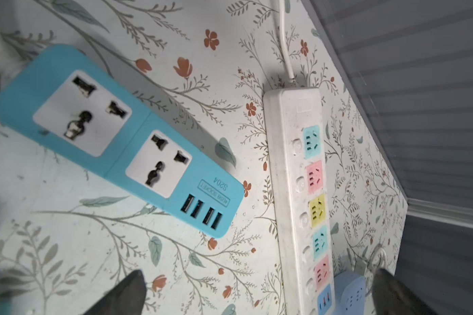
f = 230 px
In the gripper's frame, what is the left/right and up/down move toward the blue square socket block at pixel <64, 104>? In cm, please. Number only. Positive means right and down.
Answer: [-10.5, -5.3]
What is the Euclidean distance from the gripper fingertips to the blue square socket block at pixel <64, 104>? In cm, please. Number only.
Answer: 13.3
